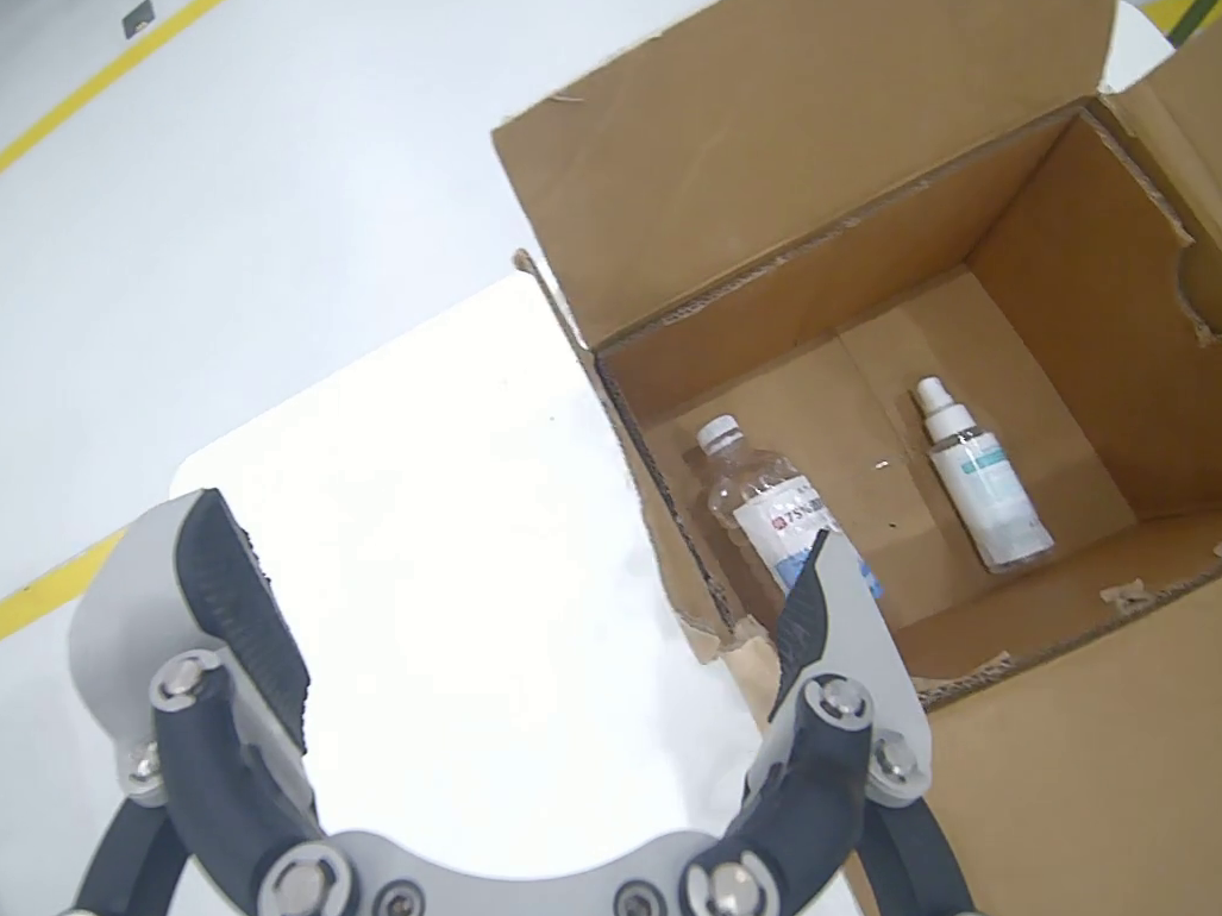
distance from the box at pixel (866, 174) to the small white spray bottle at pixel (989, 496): 9 inches
